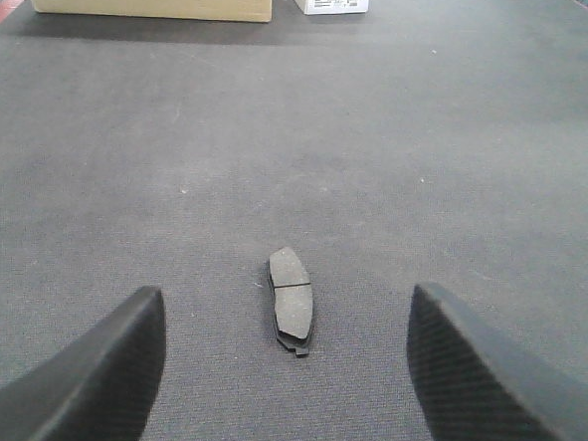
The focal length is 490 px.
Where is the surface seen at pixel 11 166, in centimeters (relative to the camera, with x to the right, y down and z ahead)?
(-31.8, -6.1, 55.3)

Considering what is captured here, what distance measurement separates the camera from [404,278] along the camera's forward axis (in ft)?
1.505

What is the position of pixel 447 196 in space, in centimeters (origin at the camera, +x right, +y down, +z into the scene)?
(17.3, -2.7, 55.8)

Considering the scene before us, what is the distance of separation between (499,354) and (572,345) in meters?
0.386

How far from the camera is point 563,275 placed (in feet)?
1.552

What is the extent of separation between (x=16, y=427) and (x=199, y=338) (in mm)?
341

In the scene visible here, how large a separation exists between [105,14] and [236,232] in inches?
26.25

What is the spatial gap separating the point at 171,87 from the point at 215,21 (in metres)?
0.292

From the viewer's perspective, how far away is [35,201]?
1.671 ft

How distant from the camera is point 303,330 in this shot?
39.3 cm

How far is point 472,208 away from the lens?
542 millimetres

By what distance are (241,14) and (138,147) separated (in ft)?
1.551

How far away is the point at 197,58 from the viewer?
813 millimetres

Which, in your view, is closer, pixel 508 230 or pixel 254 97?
pixel 508 230

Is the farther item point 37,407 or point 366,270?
point 366,270

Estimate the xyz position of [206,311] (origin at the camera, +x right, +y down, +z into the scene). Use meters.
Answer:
(-0.073, 0.076, 0.418)

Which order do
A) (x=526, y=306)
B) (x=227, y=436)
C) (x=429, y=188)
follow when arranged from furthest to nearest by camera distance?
(x=429, y=188) > (x=526, y=306) > (x=227, y=436)

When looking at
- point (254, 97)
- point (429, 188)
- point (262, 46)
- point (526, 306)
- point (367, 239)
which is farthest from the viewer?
point (262, 46)

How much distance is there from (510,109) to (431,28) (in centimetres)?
34.1

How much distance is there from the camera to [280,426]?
34.9 centimetres

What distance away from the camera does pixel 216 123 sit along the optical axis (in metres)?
0.652

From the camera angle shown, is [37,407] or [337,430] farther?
[337,430]

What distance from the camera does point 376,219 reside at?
520 mm
